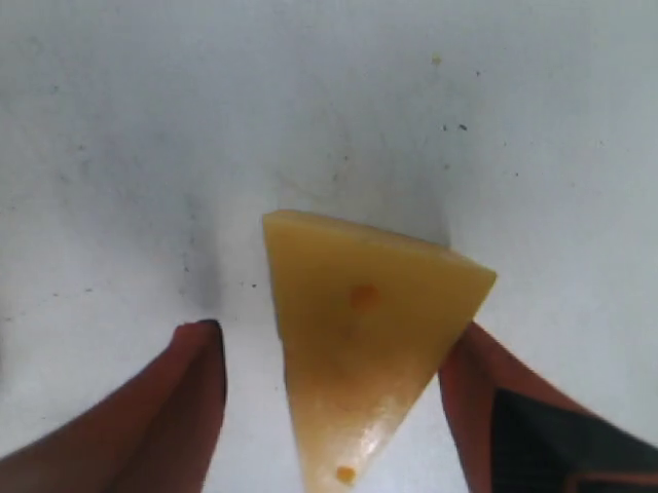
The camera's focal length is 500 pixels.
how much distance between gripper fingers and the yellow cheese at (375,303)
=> 2.1 cm.
